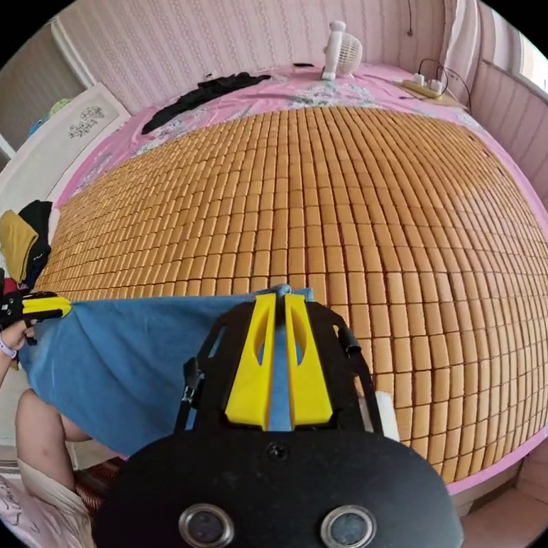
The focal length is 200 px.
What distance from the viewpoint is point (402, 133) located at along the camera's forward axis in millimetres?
405

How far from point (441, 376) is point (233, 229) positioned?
388mm

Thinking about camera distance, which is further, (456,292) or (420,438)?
(456,292)

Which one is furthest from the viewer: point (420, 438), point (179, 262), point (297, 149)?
point (297, 149)

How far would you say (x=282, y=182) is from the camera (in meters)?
0.375

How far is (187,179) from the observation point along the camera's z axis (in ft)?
1.503

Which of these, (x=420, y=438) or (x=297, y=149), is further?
(x=297, y=149)

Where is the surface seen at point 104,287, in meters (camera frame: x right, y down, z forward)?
(-0.395, 0.021, 0.367)

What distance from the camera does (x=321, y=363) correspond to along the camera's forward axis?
0.232 feet

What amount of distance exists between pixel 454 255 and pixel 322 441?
0.350 m

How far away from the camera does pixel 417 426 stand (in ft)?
0.516

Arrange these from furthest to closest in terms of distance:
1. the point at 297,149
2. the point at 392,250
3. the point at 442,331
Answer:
the point at 297,149
the point at 392,250
the point at 442,331

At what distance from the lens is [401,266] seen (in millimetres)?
251

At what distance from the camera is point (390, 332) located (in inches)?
8.59

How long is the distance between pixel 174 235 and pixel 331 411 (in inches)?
16.24

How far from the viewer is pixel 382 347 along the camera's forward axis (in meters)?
0.212

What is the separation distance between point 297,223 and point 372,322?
189 mm

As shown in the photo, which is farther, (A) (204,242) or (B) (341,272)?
(A) (204,242)

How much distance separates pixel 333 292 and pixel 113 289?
1.462 ft

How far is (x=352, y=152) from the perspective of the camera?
0.386 meters

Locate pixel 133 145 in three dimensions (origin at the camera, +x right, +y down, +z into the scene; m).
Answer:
(-0.731, -0.692, 0.783)

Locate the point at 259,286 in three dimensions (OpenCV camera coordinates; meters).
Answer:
(-0.021, 0.017, 0.282)

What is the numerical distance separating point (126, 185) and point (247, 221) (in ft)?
1.878
